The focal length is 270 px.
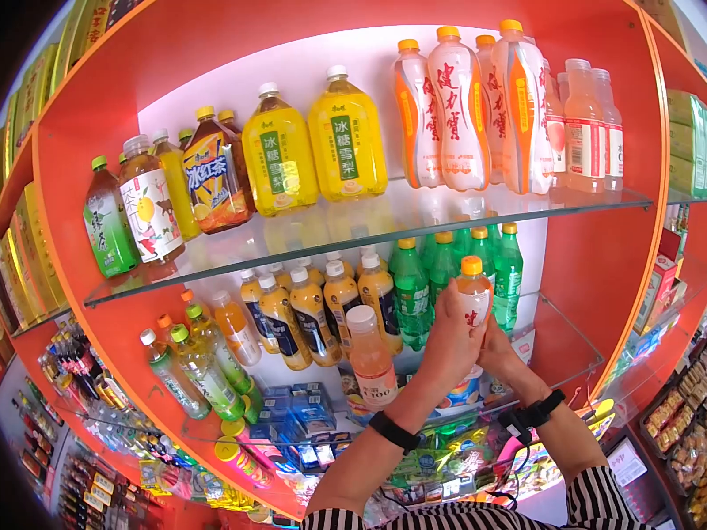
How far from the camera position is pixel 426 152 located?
33.9cm

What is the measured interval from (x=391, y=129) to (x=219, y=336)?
0.493m

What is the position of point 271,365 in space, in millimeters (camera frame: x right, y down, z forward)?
(-248, 295, 741)

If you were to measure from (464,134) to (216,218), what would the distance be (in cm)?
35.8

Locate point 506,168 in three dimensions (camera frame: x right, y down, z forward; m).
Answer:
(0.184, -0.121, 0.279)

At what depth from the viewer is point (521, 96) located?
217 millimetres

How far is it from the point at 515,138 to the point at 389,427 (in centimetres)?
36.5

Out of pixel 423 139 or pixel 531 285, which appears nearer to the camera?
pixel 423 139

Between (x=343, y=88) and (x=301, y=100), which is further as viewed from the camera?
(x=301, y=100)

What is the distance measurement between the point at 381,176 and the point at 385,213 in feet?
0.181

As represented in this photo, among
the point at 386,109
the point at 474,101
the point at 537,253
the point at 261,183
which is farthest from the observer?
the point at 537,253

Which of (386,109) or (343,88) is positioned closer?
(343,88)

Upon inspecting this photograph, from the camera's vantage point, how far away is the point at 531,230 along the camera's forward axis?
0.546 meters

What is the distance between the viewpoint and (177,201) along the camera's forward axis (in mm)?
359

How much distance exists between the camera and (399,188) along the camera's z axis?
0.515 m

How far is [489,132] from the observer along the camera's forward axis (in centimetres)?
30.3

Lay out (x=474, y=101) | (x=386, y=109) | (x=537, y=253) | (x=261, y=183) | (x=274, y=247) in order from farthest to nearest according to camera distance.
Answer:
(x=537, y=253) → (x=386, y=109) → (x=274, y=247) → (x=261, y=183) → (x=474, y=101)

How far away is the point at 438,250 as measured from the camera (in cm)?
45.7

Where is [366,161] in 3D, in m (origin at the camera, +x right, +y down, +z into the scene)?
(0.015, -0.136, 0.341)

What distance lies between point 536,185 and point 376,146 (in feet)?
0.688

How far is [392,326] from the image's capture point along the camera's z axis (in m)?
0.504

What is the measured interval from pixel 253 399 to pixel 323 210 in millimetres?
598

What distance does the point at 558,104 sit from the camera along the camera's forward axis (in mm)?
252
